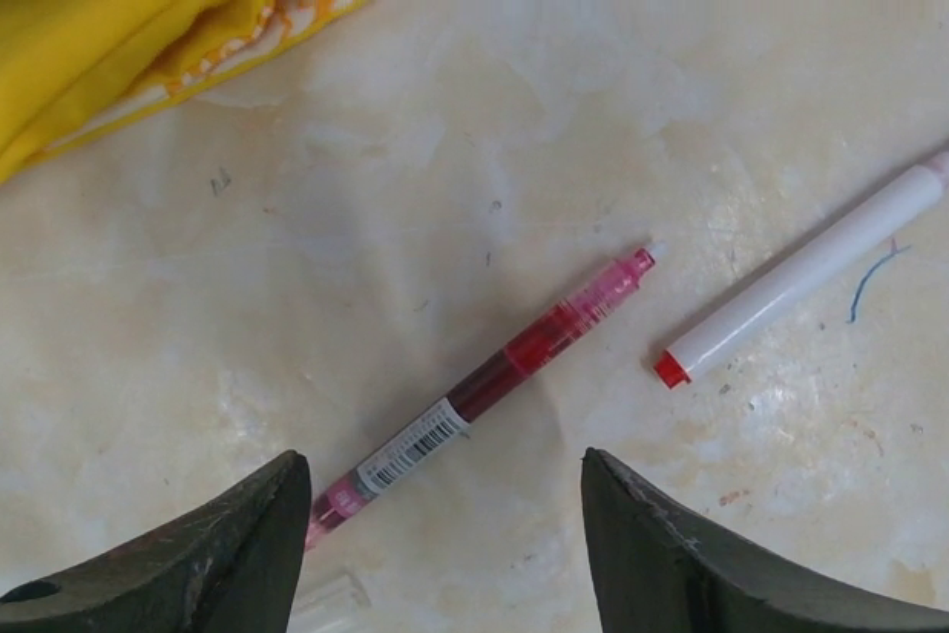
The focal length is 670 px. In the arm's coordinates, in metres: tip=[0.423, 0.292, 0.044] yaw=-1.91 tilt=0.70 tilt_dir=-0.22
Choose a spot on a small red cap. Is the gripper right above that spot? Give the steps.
Small red cap: pixel (667, 368)
Going straight down, the gripper lands at: (452, 447)
Offset right in the picture ≈ 0.050 m
Offset up in the picture ≈ 0.020 m
Picture right, in the arm's axes = (cos(yaw), sin(yaw)) = (cos(-1.91), sin(-1.91)) = (-0.333, -0.943)
Picture up, in the arm's axes = (-sin(yaw), cos(yaw)) = (0.943, -0.333)
Move = offset right * picture right + offset up * picture up = 0.050 * (-0.333, -0.943) + 0.020 * (0.943, -0.333) = (0.002, -0.054) m
Goal = tip + move = (0.423, 0.292) + (0.002, -0.054) = (0.425, 0.238) m
Distance to move = sqrt(0.002^2 + (-0.054)^2) = 0.054 m
Lined up (within 0.02 m)? 0.054 >= 0.02, so no
